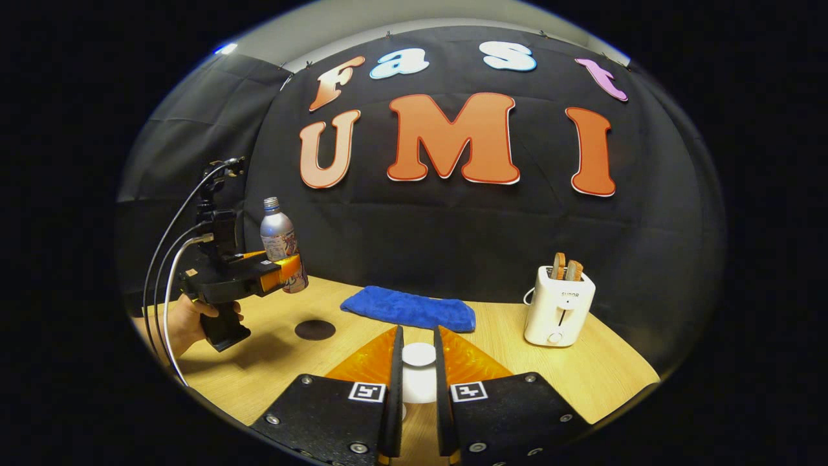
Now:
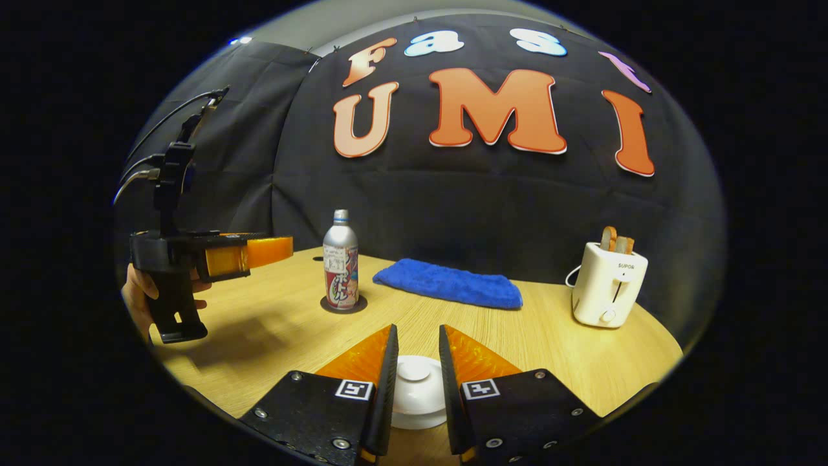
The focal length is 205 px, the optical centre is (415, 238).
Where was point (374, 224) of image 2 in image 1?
[340, 254]
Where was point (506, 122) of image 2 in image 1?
[460, 154]
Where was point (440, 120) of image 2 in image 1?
[398, 153]
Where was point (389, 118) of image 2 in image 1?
[350, 149]
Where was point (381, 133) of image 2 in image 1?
[343, 165]
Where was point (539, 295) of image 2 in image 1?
[495, 316]
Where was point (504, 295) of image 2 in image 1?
[457, 320]
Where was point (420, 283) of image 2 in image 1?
[382, 310]
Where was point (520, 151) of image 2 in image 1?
[473, 183]
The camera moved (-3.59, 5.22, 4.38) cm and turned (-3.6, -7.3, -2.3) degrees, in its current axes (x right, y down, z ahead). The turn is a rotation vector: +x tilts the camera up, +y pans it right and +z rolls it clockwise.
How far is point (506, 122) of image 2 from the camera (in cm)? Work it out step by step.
Same point in image 1: (460, 154)
Lens distortion: too large to triangulate
Estimated depth ≈ 36.8 cm
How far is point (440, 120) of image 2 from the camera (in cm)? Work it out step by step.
Same point in image 1: (398, 153)
Lens distortion: too large to triangulate
Estimated depth ≈ 43.9 cm
